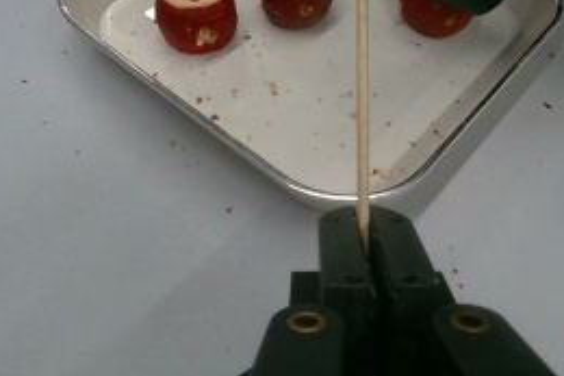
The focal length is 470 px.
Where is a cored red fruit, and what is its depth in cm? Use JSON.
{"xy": [196, 1], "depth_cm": 16.3}
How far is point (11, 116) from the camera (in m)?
0.16
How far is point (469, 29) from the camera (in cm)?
19.3
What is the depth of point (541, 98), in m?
0.18
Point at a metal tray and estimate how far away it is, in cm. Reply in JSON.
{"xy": [265, 92], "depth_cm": 16.8}
